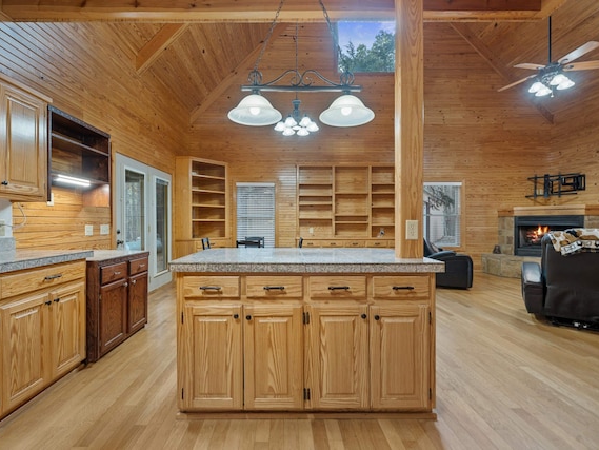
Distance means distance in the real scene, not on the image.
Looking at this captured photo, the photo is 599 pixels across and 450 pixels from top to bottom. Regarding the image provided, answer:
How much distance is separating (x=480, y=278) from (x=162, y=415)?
642 centimetres

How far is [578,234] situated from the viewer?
11.0ft

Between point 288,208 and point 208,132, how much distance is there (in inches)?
96.7

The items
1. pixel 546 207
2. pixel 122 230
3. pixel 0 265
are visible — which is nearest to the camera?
pixel 0 265

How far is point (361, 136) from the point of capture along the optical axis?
22.7 ft

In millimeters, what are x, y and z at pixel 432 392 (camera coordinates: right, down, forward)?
(816, 1034, 1911)

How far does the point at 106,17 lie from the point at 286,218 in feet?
15.7

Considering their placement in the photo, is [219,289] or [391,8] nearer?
[219,289]

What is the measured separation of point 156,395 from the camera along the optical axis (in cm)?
213

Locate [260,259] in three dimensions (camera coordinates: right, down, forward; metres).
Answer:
(-0.25, 0.22, 1.94)

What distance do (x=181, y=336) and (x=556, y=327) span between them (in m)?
4.00

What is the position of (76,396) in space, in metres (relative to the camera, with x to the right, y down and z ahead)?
(-1.58, 1.21, 2.09)

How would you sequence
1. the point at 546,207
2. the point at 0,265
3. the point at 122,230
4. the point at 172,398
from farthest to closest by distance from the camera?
the point at 546,207 > the point at 122,230 > the point at 172,398 > the point at 0,265

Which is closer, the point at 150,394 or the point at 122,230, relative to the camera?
the point at 150,394

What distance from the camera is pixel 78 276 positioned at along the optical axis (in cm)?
236

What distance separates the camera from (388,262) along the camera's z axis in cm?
187

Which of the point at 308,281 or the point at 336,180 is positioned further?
the point at 336,180

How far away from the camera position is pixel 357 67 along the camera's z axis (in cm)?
703

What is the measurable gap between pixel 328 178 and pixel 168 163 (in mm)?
3344

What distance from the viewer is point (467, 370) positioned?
2557mm

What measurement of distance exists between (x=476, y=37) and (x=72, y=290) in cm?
854

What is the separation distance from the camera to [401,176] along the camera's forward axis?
2.07 m

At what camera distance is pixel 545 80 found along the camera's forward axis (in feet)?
15.4
